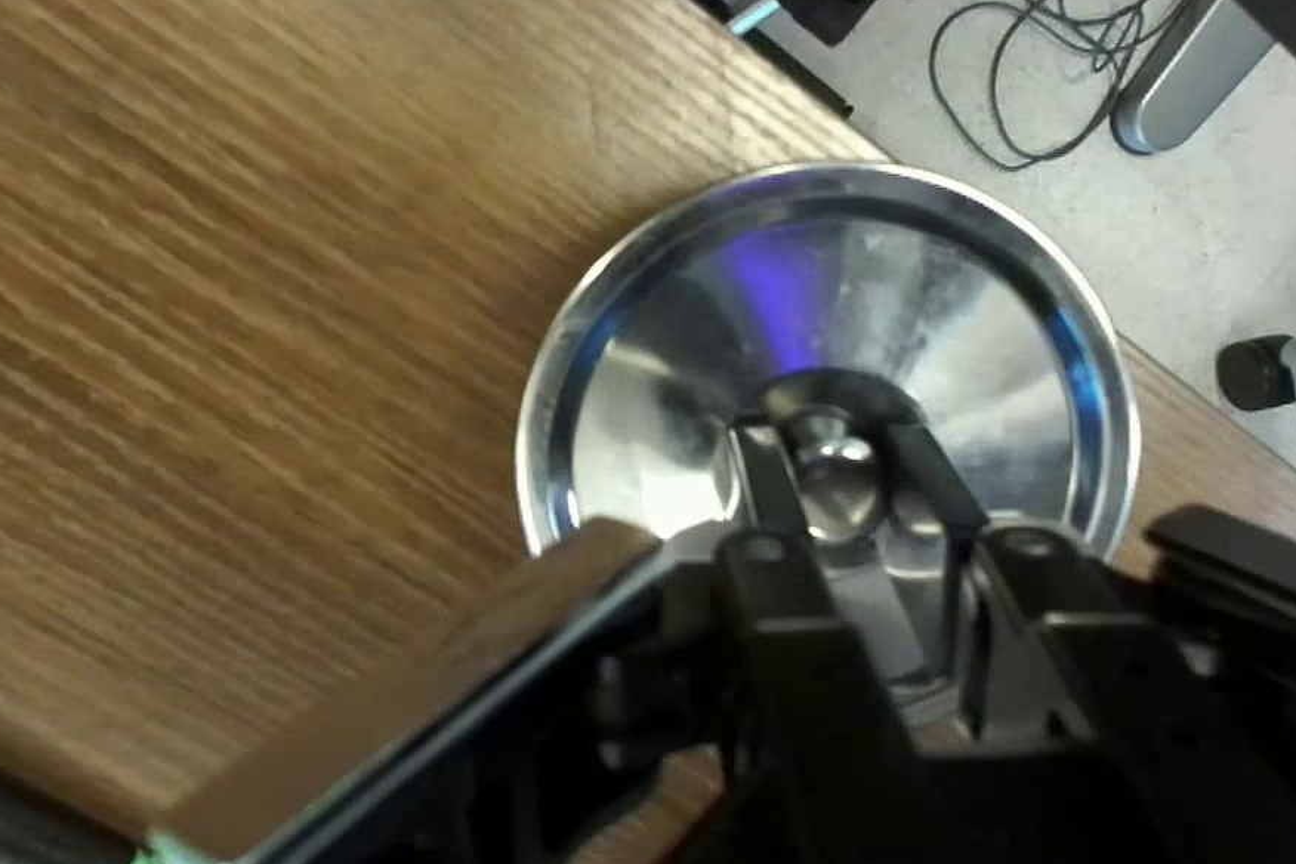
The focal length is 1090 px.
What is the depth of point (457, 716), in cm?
9.7
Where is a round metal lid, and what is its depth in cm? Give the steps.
Location: (836, 264)
Opposite edges: (538, 356), (1121, 361)
Size in the image = sqrt((1121 - 538)^2 + (361 - 356)^2) = 583 px
Physical size ≈ 9.9 cm
Depth = focal length * physical size / size in the image = 1090 * 9.9 / 583 = 18.5 cm
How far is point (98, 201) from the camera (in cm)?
17.0
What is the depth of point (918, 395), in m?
0.184
